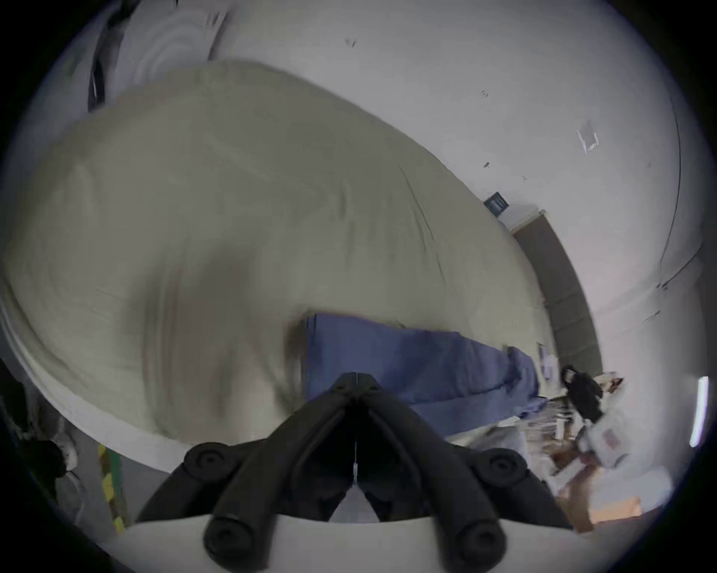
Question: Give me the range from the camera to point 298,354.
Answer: 0.176 m

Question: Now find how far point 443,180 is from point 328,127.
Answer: 0.514 m

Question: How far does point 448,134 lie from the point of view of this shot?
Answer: 0.850 m

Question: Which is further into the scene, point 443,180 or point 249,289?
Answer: point 443,180

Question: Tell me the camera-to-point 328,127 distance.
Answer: 0.404 m

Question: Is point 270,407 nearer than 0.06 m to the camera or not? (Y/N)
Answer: N

